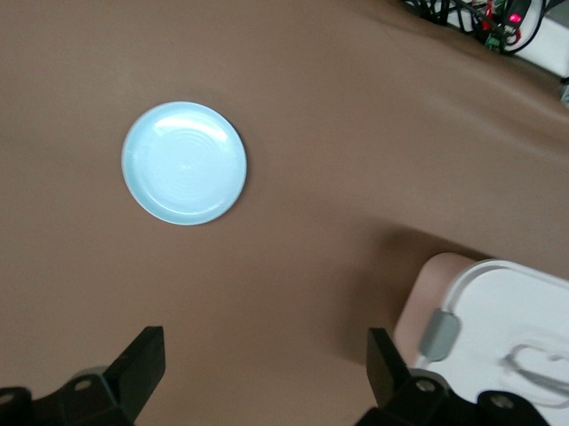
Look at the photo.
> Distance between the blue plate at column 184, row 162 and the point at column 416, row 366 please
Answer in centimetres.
43.8 cm
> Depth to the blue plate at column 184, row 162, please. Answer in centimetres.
53.0 cm
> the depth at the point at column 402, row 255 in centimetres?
57.8 cm
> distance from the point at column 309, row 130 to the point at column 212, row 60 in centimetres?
18.0 cm
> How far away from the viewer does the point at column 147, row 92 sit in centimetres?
51.6 cm
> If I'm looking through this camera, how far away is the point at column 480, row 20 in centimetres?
51.6 cm
